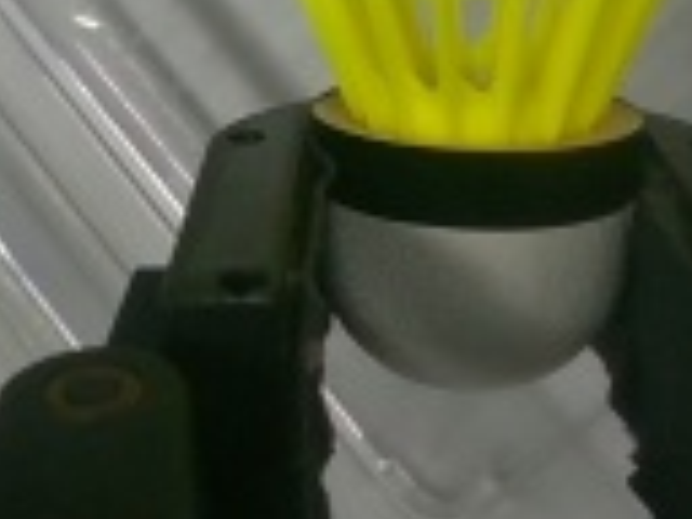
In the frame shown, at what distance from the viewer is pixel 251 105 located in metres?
0.190

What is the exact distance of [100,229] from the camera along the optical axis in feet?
0.642

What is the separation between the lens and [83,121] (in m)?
0.195

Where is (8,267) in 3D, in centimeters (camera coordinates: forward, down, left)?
(19.8, 0.1, 5.7)

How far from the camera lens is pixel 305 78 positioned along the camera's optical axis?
0.188 meters

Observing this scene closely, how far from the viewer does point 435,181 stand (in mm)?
77

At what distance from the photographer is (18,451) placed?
0.065 metres

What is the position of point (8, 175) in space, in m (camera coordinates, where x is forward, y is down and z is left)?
(0.197, -0.014, 0.057)

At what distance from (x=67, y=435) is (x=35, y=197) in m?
0.138

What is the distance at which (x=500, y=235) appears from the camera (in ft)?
0.259

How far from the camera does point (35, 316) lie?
0.650 feet

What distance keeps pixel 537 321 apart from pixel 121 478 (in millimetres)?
36

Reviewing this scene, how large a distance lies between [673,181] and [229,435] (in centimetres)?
4.1

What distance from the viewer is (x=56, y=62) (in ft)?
0.638

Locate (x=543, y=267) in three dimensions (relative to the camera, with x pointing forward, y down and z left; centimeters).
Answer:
(8.2, 0.0, -1.4)
